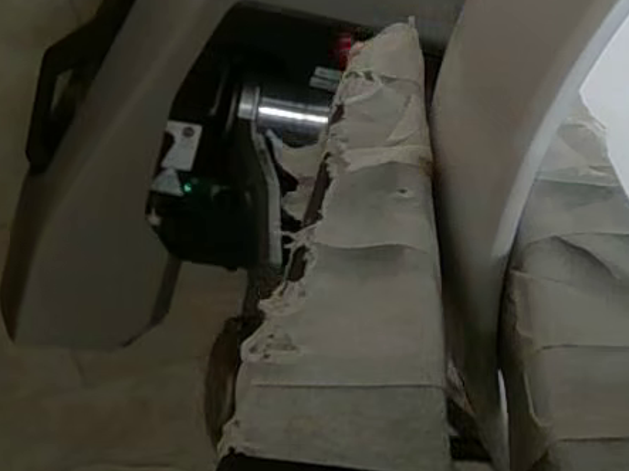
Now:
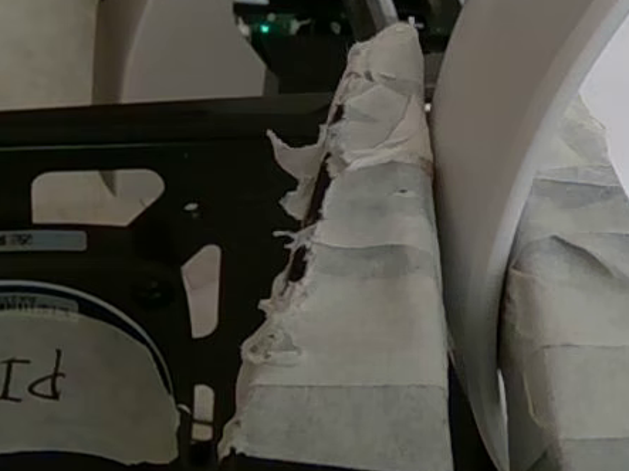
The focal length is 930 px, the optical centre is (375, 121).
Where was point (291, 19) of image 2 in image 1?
[211, 186]
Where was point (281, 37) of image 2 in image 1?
[197, 206]
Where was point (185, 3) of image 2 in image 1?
[103, 195]
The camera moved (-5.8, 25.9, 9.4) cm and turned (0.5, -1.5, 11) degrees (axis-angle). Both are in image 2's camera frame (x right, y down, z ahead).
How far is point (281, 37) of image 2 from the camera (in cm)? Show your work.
In image 1: (197, 206)
Lens distortion: small
Corrected for the turn = (197, 206) rotated by (-0.5, 1.5, -11) degrees = (242, 244)
Parallax in y = 244 - 37 = 207 px
Pixels from centre = 244 - 121 = 123 px
Depth = (focal length × move down - pixels from centre × move ahead) / parallax = (930 × 25.9 - 123 × 9.4) / 207 = (24087 - 1156.2) / 207 = 22930.8 / 207 = 110.8 cm
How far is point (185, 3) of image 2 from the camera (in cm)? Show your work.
In image 1: (103, 195)
Lens distortion: small
Corrected for the turn = (103, 195) rotated by (-0.5, 1.5, -11) degrees = (149, 251)
Parallax in y = 251 - 3 = 248 px
Pixels from centre = 251 - 121 = 130 px
Depth = (focal length × move down - pixels from centre × move ahead) / parallax = (930 × 25.9 - 130 × 9.4) / 248 = (24087 - 1222) / 248 = 22865 / 248 = 92.2 cm
